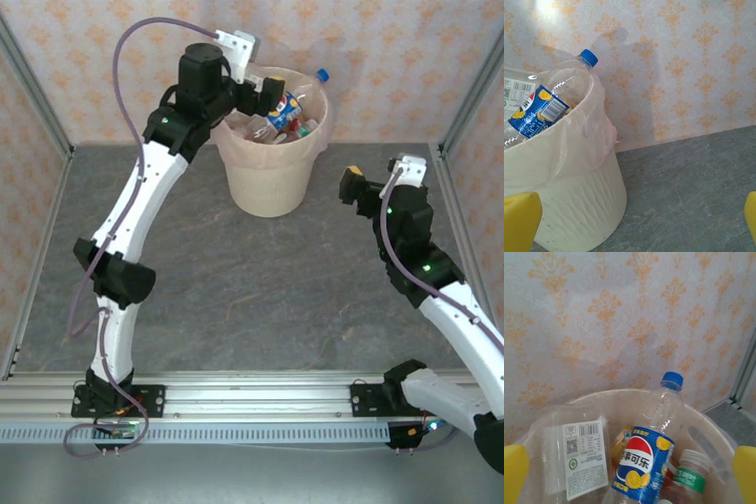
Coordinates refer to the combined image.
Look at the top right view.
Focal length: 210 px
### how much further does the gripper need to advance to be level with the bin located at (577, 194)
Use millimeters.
169 mm

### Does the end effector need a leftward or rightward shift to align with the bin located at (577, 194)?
Left

